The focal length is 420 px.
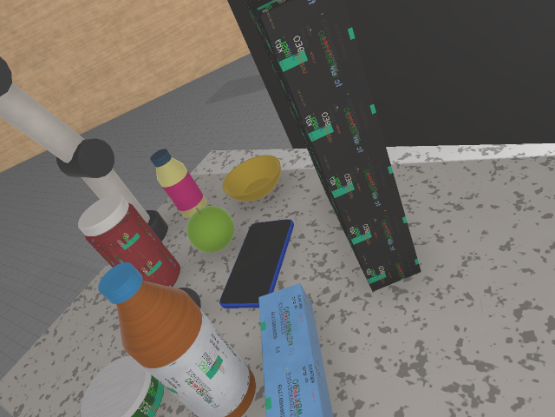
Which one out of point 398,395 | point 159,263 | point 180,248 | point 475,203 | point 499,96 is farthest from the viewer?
point 499,96

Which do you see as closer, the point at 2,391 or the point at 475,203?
the point at 475,203

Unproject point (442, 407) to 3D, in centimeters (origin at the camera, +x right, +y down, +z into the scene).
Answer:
(13.4, 16.1, 34.1)

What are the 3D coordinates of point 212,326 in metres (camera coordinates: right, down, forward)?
(-0.058, 0.105, 0.375)

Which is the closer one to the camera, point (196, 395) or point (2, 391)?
point (196, 395)

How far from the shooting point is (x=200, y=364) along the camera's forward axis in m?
0.353

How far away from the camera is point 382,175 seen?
36.5 cm

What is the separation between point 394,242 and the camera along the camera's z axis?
0.414m

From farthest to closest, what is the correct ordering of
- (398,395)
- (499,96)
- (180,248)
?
(499,96) > (180,248) > (398,395)

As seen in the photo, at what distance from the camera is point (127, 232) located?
1.704 ft

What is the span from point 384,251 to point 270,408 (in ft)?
0.593

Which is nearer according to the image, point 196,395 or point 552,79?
point 196,395

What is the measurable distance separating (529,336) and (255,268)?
0.303m

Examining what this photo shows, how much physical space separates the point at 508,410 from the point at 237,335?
10.73 inches

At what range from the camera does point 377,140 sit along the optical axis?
34.5 cm

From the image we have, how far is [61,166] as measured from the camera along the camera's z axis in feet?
1.976

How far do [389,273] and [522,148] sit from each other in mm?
249

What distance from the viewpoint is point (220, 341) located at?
0.379 meters

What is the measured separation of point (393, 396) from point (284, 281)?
191 mm

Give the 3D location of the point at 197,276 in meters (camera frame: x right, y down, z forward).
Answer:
(-0.111, 0.094, 0.583)

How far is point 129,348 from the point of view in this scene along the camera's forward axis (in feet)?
1.091

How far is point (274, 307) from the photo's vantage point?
43.5cm

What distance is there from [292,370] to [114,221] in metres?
0.280
